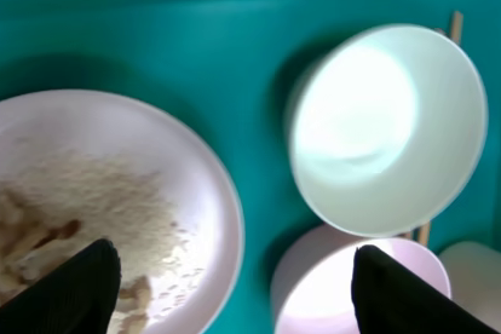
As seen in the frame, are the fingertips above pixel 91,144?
no
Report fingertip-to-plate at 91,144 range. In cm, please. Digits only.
14.7
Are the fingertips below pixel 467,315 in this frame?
no
